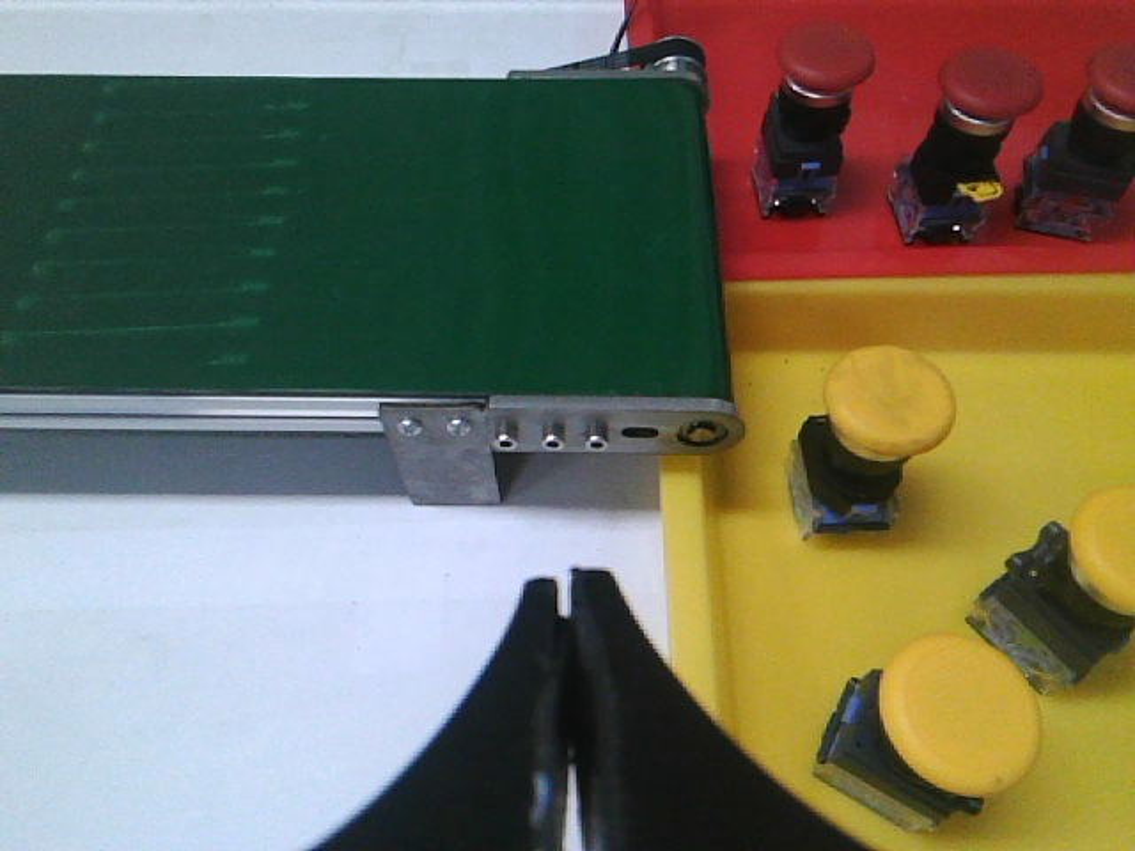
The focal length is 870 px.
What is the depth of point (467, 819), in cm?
6.4
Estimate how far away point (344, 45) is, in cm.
47.7
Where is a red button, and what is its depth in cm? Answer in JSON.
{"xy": [825, 57], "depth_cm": 34.2}
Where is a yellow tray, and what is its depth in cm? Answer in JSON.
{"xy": [782, 616], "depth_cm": 30.3}
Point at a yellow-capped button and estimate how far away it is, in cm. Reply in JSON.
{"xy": [960, 710], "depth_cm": 21.4}
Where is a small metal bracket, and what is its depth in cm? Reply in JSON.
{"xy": [438, 442], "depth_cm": 28.6}
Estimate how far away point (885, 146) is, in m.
0.42
